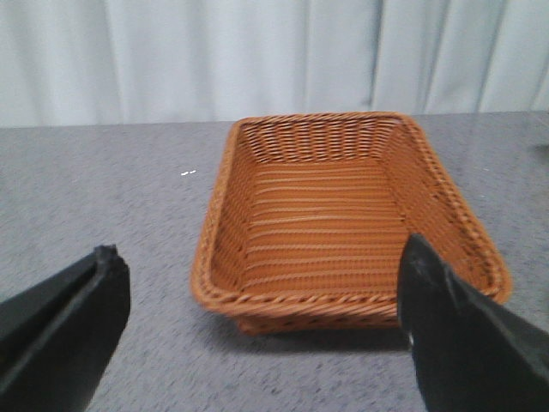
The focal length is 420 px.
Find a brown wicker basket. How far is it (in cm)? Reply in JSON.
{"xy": [321, 196], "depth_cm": 50.8}
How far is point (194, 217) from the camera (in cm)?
49.8
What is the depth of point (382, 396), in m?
0.305
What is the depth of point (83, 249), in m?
0.455
